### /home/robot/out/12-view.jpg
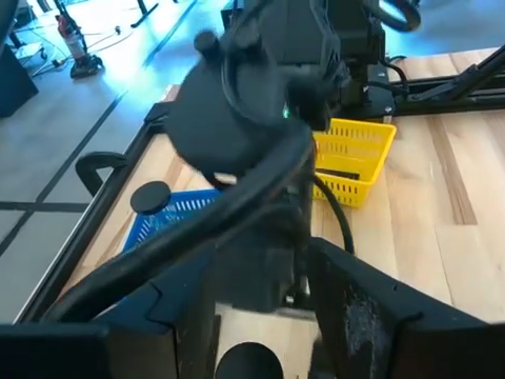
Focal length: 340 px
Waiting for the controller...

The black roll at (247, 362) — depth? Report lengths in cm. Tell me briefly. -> The black roll at (247, 362) sits about 22.8 cm away.
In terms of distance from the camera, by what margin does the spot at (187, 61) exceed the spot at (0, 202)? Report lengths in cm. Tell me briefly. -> About 95.2 cm.
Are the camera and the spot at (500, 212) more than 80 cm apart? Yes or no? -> no
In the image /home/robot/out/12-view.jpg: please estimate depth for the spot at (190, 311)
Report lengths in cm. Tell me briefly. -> 6.6 cm, roughly.
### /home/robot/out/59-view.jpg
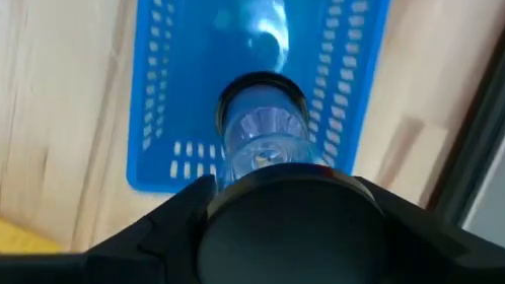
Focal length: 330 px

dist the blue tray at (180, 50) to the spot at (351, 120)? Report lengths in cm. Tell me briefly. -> Approximately 10.4 cm.
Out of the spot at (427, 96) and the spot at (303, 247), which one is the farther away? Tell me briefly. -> That would be the spot at (427, 96).
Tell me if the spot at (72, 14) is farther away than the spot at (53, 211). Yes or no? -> no
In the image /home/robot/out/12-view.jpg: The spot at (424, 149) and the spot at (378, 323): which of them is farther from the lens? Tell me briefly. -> The spot at (424, 149) is further.
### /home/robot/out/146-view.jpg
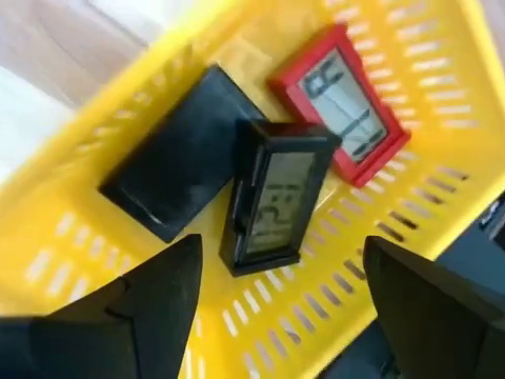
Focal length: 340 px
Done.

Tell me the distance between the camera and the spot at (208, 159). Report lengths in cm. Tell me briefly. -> Maybe 12.9 cm.
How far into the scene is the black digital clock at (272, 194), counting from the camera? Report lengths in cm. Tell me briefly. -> I'd estimate 13.0 cm.
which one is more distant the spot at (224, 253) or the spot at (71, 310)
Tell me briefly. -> The spot at (224, 253), it's more distant.
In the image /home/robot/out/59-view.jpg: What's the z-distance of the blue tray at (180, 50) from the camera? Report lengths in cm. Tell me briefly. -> That's 19.1 cm.
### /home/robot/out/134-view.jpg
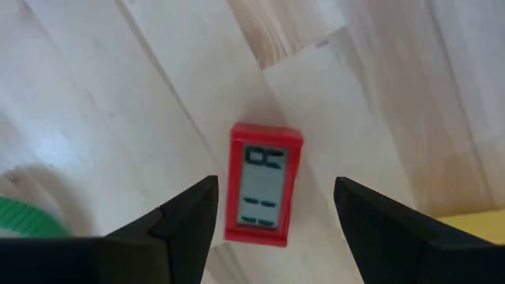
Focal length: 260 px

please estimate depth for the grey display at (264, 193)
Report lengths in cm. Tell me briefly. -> Approximately 13.1 cm.
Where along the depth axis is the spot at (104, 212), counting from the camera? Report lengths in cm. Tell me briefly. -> Estimated at 15.9 cm.
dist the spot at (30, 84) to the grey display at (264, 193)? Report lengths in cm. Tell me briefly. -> Approximately 13.9 cm.
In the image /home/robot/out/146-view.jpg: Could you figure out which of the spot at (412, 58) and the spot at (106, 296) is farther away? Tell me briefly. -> I think the spot at (412, 58).
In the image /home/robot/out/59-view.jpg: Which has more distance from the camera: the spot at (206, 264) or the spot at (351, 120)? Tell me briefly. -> That would be the spot at (351, 120).
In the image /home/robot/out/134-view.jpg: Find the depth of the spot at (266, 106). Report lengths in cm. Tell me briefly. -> 13.1 cm, roughly.
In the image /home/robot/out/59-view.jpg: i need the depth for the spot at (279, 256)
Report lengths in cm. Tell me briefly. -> Close to 7.5 cm.
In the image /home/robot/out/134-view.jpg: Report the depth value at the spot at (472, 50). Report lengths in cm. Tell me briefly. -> The camera is 11.6 cm from the spot at (472, 50).
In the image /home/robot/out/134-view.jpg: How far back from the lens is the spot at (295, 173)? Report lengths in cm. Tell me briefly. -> That's 12.6 cm.
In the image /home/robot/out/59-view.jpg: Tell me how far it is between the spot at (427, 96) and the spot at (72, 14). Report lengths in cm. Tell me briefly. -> Looks like 23.5 cm.
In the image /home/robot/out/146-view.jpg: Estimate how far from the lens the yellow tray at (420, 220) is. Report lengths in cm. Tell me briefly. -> Depth: 14.1 cm.
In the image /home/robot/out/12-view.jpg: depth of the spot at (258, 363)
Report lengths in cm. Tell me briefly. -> About 22.7 cm from the camera.
